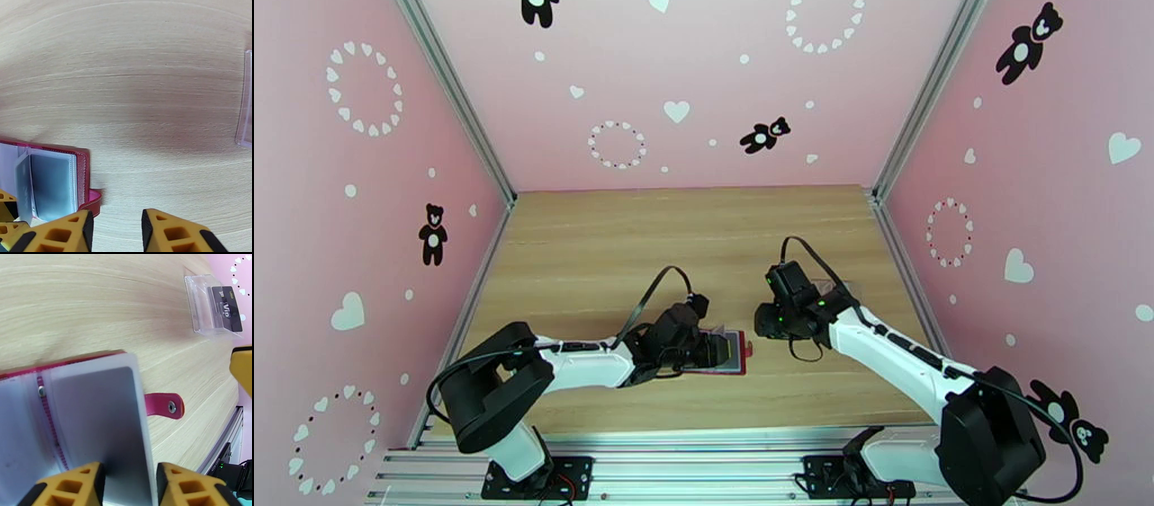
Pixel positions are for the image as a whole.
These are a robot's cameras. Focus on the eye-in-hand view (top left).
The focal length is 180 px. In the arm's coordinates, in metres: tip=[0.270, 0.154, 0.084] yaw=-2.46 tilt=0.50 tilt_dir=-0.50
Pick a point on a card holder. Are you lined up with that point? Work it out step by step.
Card holder: pixel (52, 186)
Where the gripper would land: (134, 178)
Gap right in the picture ≈ -0.089 m
Gap up in the picture ≈ -0.014 m
Picture right, in the arm's axes = (cos(yaw), sin(yaw)) = (cos(-2.46), sin(-2.46)) = (-0.777, -0.630)
Picture up, in the arm's axes = (-sin(yaw), cos(yaw)) = (0.630, -0.777)
Move = gap right × picture right + gap up × picture up = -0.089 × (-0.777, -0.630) + (-0.014) × (0.630, -0.777) = (0.060, 0.067) m
Goal = tip + move = (0.270, 0.154) + (0.060, 0.067) = (0.330, 0.221) m
Distance to move = √(0.060² + 0.067²) = 0.090 m
Lined up (within 0.02 m)? 0.090 ≥ 0.02, so no
